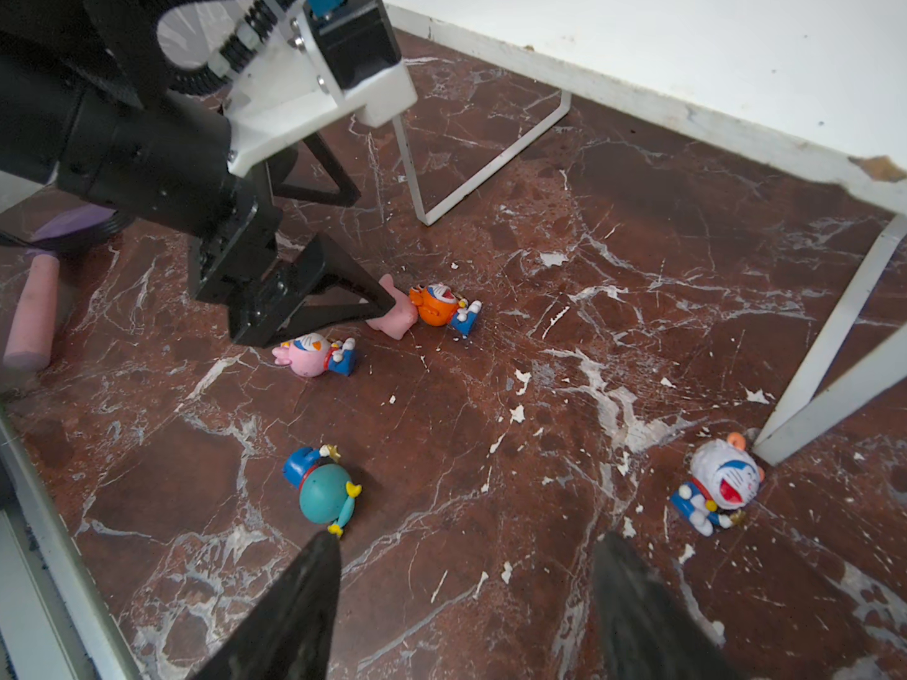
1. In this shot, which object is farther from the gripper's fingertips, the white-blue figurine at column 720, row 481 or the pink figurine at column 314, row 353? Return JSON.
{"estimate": "pink figurine"}
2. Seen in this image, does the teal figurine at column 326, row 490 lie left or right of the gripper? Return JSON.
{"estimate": "left"}
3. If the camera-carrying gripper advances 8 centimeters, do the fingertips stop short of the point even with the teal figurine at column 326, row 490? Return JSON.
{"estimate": true}
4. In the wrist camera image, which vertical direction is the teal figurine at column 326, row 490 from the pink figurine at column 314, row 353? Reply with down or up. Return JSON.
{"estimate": "down"}
